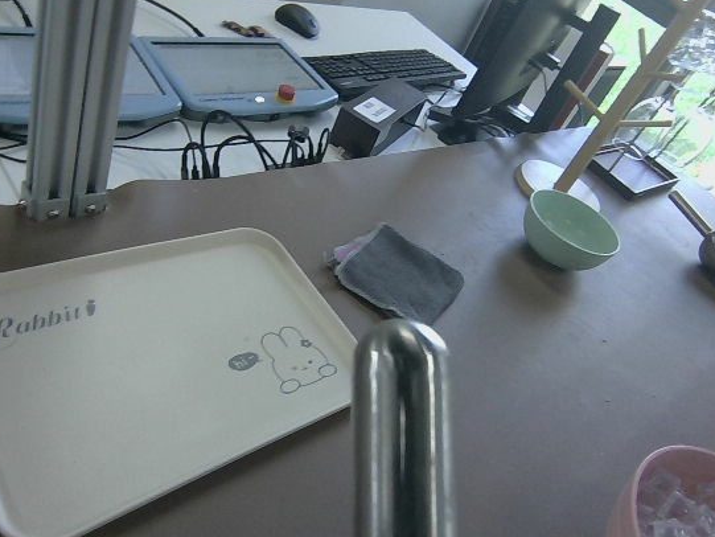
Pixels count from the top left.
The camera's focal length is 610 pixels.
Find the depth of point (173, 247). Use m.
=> 0.578
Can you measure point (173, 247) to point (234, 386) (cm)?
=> 15.8
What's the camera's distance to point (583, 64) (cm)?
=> 110.8
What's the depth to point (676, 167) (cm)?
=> 125.4
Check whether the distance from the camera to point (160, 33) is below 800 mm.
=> no
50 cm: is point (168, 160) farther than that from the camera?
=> yes
